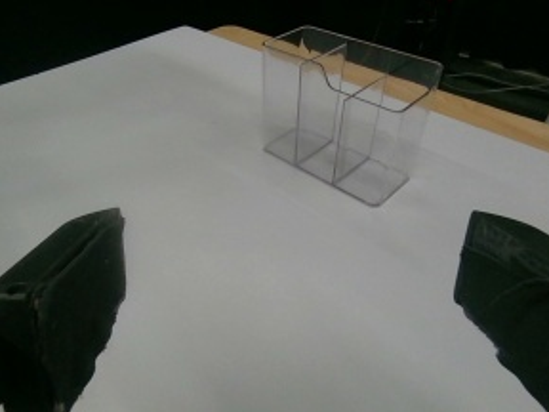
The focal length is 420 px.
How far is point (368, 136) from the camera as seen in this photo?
307mm

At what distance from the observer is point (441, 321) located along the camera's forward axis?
0.859 feet

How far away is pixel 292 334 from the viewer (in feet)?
0.82

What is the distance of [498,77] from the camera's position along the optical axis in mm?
1947

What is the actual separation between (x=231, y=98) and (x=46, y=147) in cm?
20.4

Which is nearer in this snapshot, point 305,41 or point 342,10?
point 305,41

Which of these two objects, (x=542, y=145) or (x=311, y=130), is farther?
(x=542, y=145)

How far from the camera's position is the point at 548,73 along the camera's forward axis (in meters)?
1.93

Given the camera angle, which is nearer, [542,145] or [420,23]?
[542,145]

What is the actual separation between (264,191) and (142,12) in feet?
3.02

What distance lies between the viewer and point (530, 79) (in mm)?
1932

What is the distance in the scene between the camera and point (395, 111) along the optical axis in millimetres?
283

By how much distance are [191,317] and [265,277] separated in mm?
57

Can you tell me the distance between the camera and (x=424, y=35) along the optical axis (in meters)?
1.74

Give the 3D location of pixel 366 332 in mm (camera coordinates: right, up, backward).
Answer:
(56, -77, -254)

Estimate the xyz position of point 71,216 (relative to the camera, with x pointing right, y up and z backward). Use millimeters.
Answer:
(-163, -8, -322)
